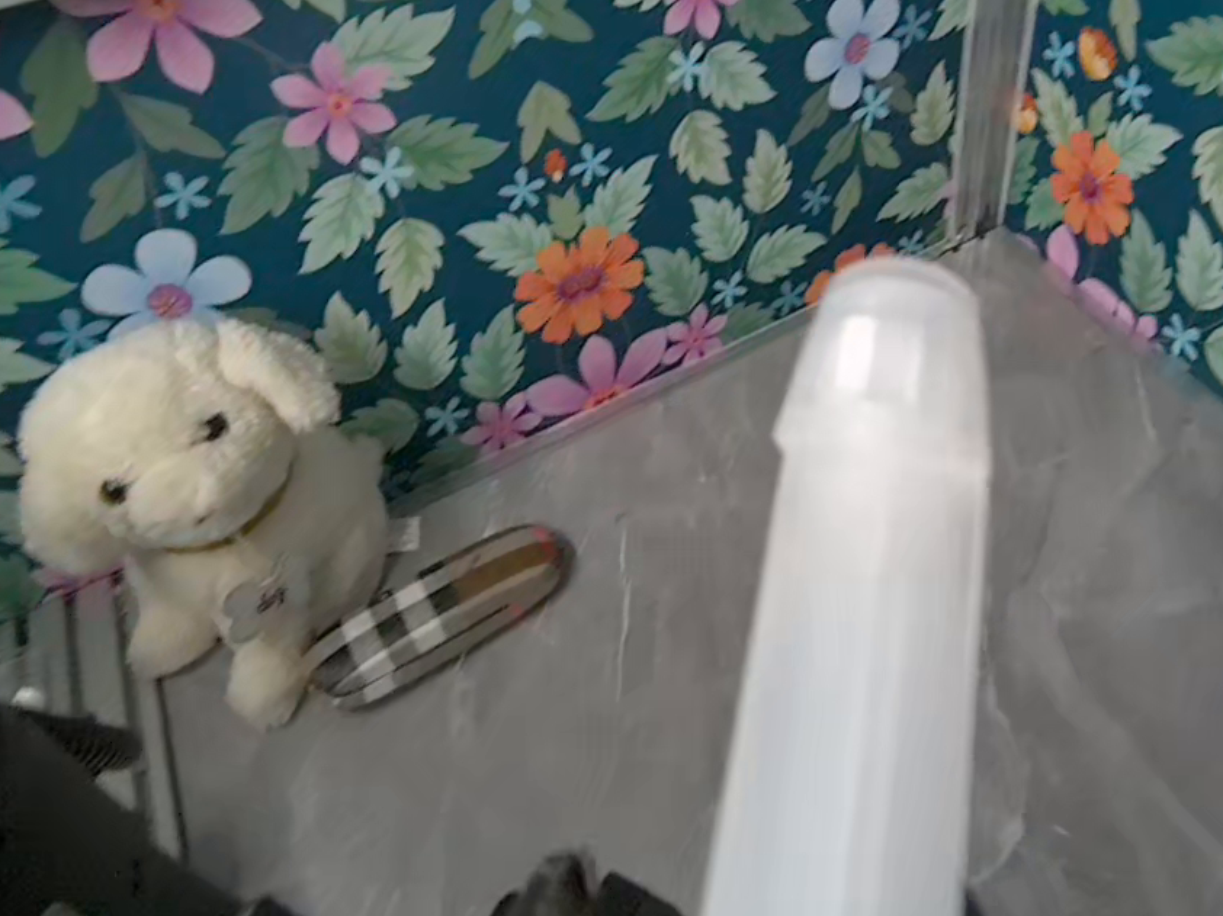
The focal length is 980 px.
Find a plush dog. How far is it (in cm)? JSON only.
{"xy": [196, 476], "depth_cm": 49.7}
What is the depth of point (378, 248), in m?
0.63
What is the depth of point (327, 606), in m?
0.60
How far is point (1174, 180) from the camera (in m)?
0.71
